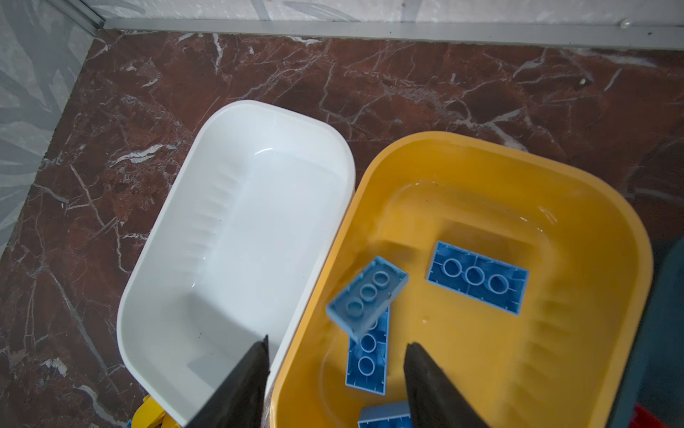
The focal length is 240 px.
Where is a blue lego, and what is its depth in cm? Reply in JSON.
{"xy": [488, 280], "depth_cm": 17.8}
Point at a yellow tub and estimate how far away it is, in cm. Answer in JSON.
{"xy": [535, 367], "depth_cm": 16.7}
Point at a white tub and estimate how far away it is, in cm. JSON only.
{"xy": [226, 271], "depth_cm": 26.9}
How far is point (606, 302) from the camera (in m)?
0.136
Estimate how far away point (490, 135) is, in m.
0.220
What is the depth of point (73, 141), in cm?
39.4
